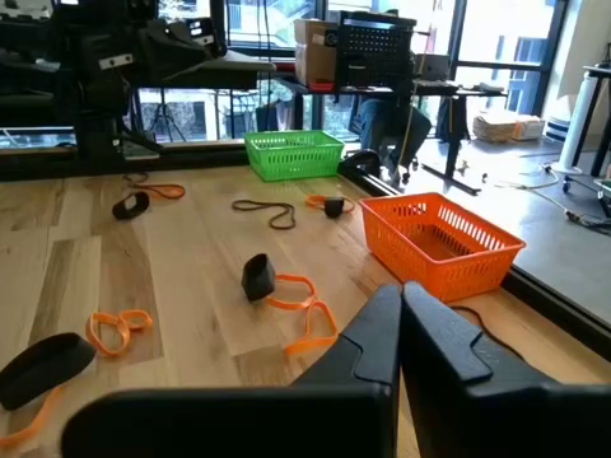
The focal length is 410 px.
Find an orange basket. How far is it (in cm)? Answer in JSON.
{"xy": [442, 248], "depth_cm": 48.6}
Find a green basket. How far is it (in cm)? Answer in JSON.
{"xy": [289, 154], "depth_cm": 65.2}
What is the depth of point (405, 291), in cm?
9.7
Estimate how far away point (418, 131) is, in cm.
312.8
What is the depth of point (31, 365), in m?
0.254
